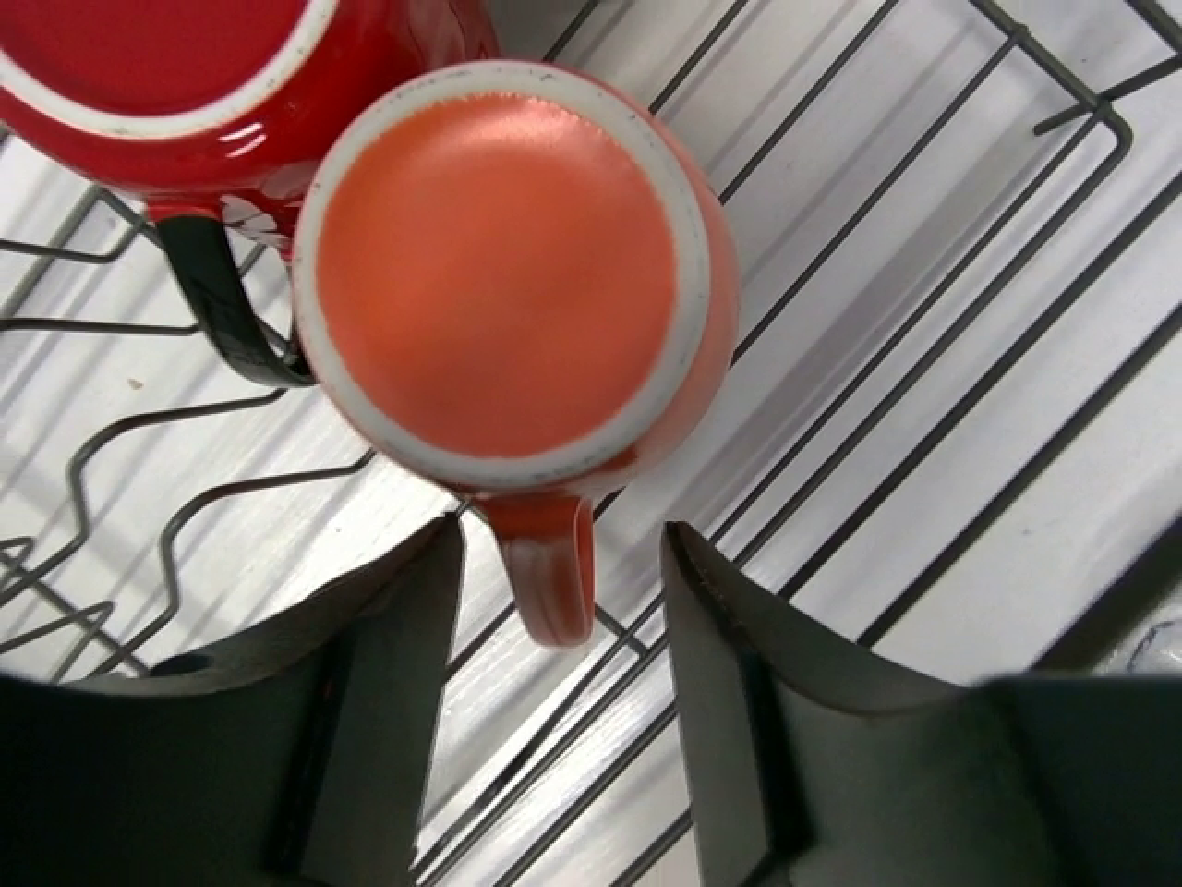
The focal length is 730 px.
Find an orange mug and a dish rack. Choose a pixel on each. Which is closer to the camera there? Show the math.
Orange mug: at (499, 278), depth ≈ 9.7 cm
Dish rack: at (924, 444), depth ≈ 22.3 cm
Comparison: 9.7 < 22.3
Answer: orange mug
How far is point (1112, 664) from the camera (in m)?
0.227
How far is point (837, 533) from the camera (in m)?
0.229
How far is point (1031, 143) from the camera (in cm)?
20.9
